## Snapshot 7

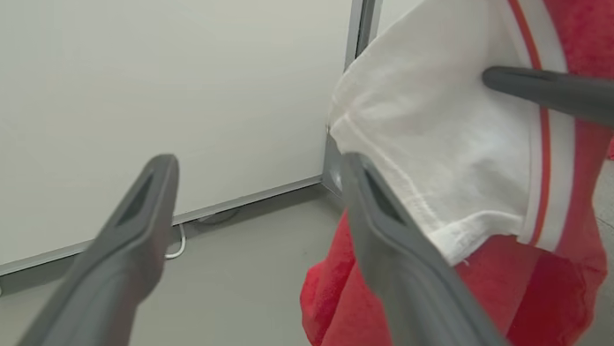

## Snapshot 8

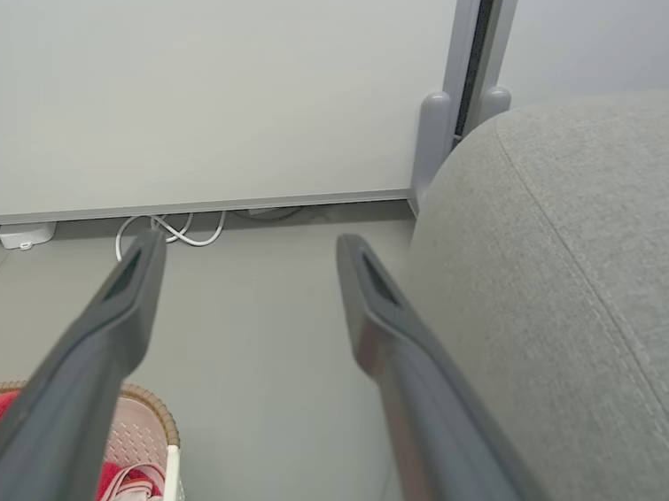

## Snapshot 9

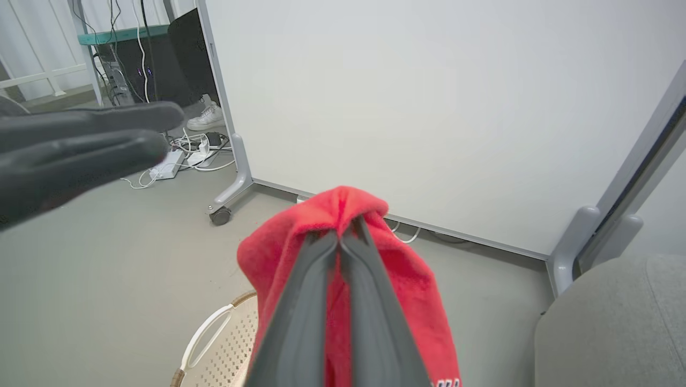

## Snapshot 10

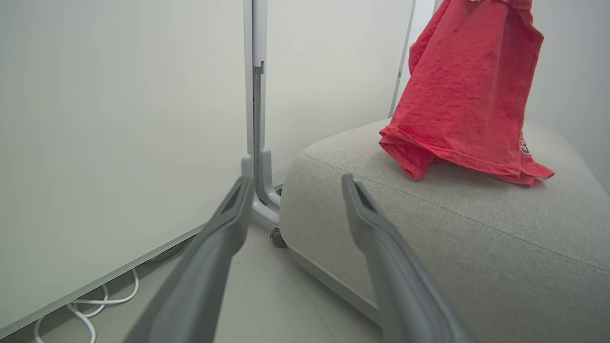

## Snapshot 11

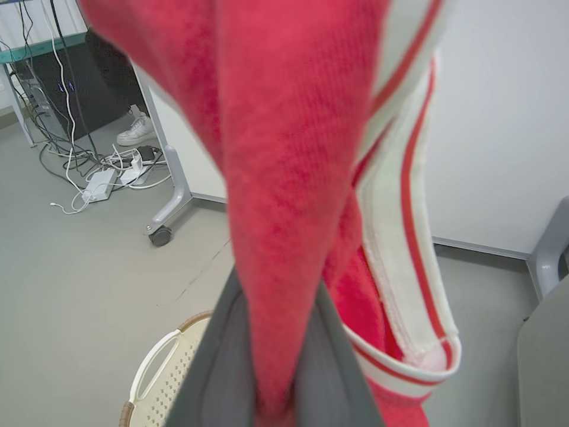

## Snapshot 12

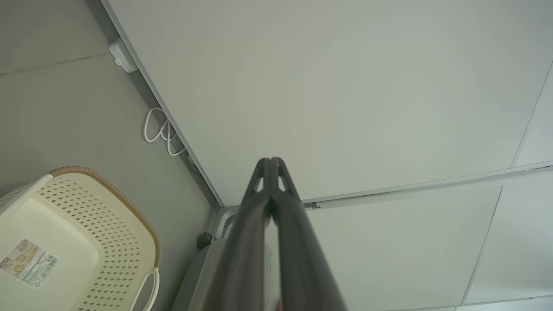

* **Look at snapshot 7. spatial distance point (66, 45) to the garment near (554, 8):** 23 inches
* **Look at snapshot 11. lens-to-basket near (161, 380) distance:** 17 inches
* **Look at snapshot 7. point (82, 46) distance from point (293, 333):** 21 inches
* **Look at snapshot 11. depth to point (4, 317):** 28 inches
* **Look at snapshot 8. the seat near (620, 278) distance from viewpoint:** 9 inches
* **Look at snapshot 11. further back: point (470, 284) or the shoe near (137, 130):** the shoe near (137, 130)
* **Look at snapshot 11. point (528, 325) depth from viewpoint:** 17 inches
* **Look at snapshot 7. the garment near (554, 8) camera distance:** 7 inches
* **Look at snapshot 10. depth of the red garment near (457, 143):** 13 inches
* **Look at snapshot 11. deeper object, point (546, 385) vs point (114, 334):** point (114, 334)
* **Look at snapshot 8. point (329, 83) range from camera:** 23 inches
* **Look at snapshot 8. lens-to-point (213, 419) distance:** 20 inches
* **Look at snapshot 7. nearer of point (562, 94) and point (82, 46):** point (562, 94)
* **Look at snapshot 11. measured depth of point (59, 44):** 52 inches
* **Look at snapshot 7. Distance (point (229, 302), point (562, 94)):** 26 inches
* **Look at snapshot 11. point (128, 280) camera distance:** 30 inches
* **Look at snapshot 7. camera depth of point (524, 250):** 9 inches
